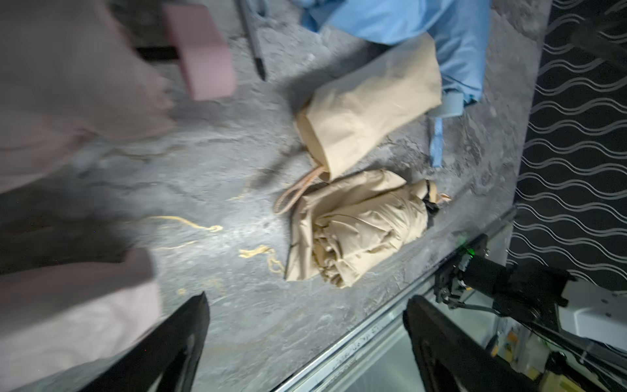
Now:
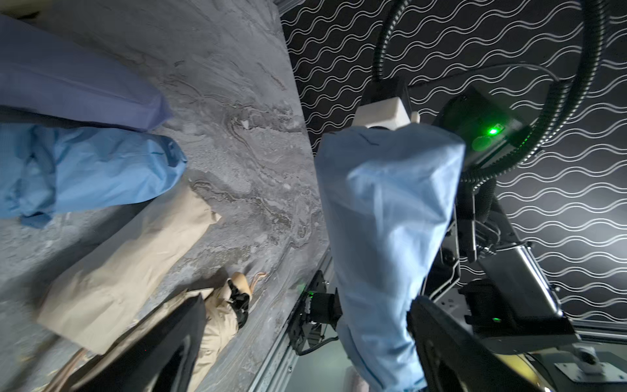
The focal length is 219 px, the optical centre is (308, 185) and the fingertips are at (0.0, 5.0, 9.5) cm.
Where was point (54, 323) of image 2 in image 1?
[316, 124]
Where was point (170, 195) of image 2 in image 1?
[414, 44]
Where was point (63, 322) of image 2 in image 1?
[322, 127]
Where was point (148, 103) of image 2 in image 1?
out of view
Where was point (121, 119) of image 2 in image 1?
out of view
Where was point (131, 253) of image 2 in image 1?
[376, 89]
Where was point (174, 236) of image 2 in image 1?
[410, 94]
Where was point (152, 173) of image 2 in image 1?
[417, 1]
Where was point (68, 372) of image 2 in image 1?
[307, 182]
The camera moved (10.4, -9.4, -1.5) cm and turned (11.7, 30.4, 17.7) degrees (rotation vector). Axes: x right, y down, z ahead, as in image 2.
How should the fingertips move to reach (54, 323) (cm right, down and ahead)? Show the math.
Match in image 1: (316, 124)
Lens distortion: small, but non-square pixels can throw off triangulation
Depth ≈ 16.5 cm
Right of the camera ≈ -19.2 cm
Down from the camera ≈ 9.8 cm
Offset = (right, down, depth) - fingertips = (-19.2, 9.8, 16.5) - (0.0, 5.0, 9.5) = (-19.2, 4.8, 7.0) cm
Between the fingers? no
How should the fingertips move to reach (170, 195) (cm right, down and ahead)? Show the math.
Match in image 1: (414, 44)
Lens distortion: small, but non-square pixels can throw off triangulation
Depth ≈ 25.3 cm
Right of the camera = (x - centre x) · depth / focal length = (170 - 308) · 25.3 / 219 = -15.9 cm
Down from the camera = (y - centre y) · depth / focal length = (195 - 185) · 25.3 / 219 = 1.2 cm
Offset = (right, down, depth) - fingertips = (-15.9, 1.2, 25.3) - (0.0, 5.0, 9.5) = (-15.9, -3.8, 15.8) cm
Between the fingers? no
